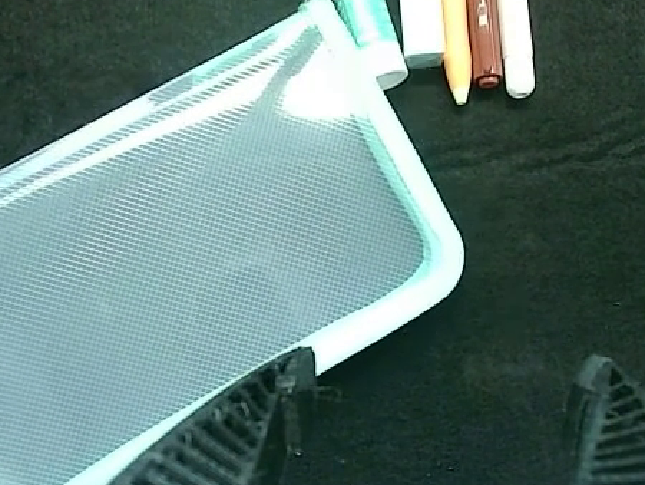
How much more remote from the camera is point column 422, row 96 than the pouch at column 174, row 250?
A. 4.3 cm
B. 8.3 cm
B.
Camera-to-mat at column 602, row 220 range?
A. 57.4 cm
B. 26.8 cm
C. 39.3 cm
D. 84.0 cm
B.
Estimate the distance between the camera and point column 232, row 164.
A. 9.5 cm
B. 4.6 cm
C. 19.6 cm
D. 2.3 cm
C.
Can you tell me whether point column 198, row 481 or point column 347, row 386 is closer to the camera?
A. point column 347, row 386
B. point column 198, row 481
B.
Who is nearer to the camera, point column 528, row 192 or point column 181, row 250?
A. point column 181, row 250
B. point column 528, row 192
A.
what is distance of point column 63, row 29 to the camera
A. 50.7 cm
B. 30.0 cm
B.
